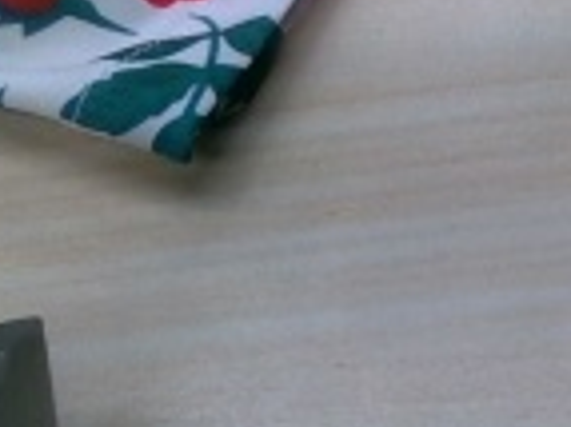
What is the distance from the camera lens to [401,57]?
127 millimetres

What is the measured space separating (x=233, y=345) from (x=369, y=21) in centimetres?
5.4

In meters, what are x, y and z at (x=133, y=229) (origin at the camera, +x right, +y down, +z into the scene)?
(-0.019, 0.002, 0.116)

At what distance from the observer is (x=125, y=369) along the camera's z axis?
10.5 cm

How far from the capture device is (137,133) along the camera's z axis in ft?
0.37

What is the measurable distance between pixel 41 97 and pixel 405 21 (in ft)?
0.17

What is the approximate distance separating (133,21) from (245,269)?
0.04 m

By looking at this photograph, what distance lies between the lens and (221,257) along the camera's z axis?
0.11 metres

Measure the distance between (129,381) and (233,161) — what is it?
3.3cm

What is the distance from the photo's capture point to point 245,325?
10.6cm

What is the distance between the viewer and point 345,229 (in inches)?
4.42

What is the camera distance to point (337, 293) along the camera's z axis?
107 mm

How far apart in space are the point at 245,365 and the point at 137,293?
17 mm

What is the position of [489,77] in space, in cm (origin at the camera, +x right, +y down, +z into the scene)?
(2.9, -1.9, 12.3)

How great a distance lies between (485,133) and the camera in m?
0.12

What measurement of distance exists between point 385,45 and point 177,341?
0.05 m

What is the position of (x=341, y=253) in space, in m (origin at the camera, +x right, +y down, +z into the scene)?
(0.007, 0.005, 0.110)

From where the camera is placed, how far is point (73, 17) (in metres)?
0.13
